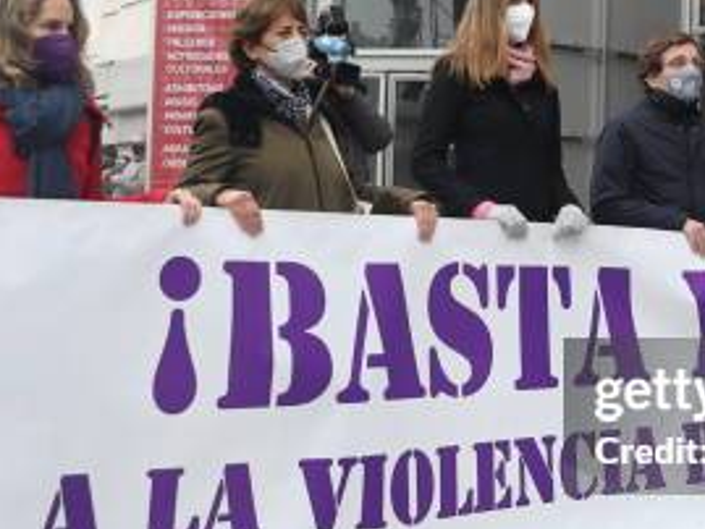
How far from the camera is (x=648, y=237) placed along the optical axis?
440 cm

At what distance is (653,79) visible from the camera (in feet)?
15.4

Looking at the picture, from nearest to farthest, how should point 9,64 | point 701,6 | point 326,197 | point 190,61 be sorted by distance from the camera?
point 9,64 → point 326,197 → point 701,6 → point 190,61

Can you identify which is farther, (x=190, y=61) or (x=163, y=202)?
(x=190, y=61)

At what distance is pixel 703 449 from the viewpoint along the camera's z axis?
15.0 ft

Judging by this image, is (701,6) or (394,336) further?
(701,6)

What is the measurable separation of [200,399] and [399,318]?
679 mm

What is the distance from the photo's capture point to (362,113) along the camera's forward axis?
4077mm

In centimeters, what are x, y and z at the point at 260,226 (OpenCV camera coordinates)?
(-25, -10, 358)

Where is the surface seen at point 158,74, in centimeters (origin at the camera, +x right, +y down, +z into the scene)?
(-204, -201, 1390)

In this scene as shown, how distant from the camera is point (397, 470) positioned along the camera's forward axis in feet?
12.6

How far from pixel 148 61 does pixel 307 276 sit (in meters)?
12.9

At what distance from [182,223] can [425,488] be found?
1098mm

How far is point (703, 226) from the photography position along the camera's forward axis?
4554 millimetres

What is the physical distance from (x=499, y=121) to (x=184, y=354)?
4.79 ft

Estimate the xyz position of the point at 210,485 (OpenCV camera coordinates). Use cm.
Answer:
(-37, 59, 351)

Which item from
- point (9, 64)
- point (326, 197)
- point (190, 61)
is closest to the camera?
point (9, 64)

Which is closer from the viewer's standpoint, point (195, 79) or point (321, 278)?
point (321, 278)

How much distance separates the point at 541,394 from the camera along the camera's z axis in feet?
13.6

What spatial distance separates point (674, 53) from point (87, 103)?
2.23 m

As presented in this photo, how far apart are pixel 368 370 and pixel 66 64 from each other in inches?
47.3

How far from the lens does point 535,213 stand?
14.6ft

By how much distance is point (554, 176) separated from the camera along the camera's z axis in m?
4.50
